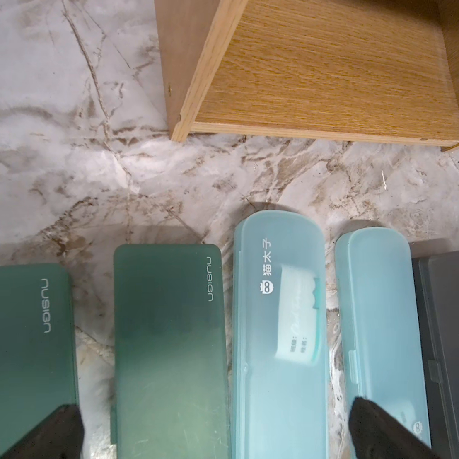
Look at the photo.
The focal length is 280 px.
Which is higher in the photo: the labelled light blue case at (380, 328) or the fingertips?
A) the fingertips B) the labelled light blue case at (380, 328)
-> B) the labelled light blue case at (380, 328)
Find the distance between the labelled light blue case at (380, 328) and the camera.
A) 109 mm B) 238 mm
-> B) 238 mm
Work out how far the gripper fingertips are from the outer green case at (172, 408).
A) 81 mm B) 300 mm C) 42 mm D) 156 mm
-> A) 81 mm
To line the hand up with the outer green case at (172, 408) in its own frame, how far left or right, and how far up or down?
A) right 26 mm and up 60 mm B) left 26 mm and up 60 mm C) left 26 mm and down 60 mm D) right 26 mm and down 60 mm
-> C) left 26 mm and down 60 mm
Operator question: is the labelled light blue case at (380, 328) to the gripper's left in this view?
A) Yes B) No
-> B) No
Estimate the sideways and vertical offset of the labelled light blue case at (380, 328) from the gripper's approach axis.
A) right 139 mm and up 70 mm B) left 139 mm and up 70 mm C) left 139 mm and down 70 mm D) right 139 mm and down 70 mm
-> D) right 139 mm and down 70 mm
